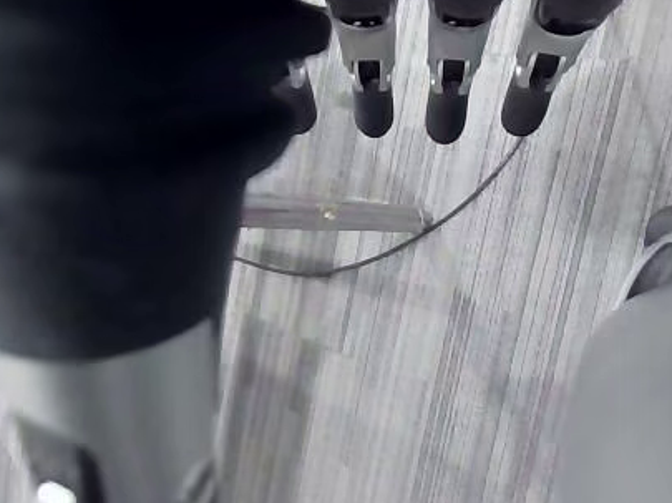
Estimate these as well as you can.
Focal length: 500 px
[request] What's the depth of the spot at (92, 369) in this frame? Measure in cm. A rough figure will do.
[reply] 7 cm
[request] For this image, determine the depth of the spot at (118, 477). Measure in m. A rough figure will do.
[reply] 0.08 m
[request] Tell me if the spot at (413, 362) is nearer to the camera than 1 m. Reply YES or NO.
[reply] YES
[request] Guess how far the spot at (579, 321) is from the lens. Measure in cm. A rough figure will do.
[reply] 58 cm
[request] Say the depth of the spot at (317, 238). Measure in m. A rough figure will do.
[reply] 0.81 m
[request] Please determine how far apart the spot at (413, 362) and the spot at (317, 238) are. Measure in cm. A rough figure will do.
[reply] 25 cm
